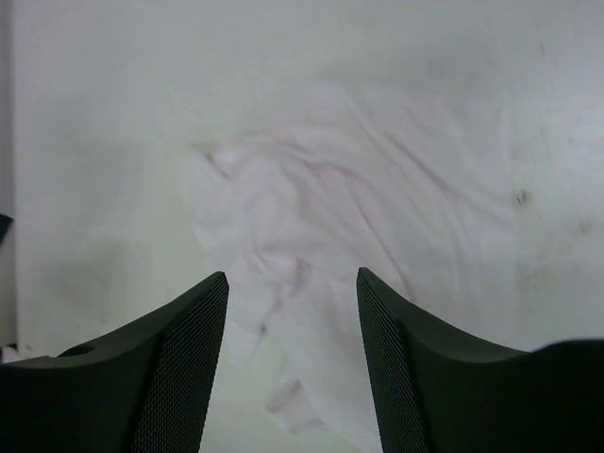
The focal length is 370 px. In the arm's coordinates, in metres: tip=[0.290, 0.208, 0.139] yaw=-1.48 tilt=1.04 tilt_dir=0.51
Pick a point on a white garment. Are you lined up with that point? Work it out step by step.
White garment: pixel (382, 179)
Spot straight below the gripper: (399, 262)
Error right in the picture ≈ -0.008 m
Error up in the picture ≈ 0.055 m
Picture right, in the arm's axes = (cos(yaw), sin(yaw)) = (cos(-1.48), sin(-1.48)) = (0.091, -0.996)
Picture up, in the arm's axes = (-sin(yaw), cos(yaw)) = (0.996, 0.091)
Move = error right × picture right + error up × picture up = -0.008 × (0.091, -0.996) + 0.055 × (0.996, 0.091) = (0.054, 0.013) m
Goal = tip + move = (0.290, 0.208) + (0.054, 0.013) = (0.344, 0.221) m
Length of the move = √(0.054² + 0.013²) = 0.056 m
Lined up (within 0.02 m)? 0.056 ≥ 0.02, so no
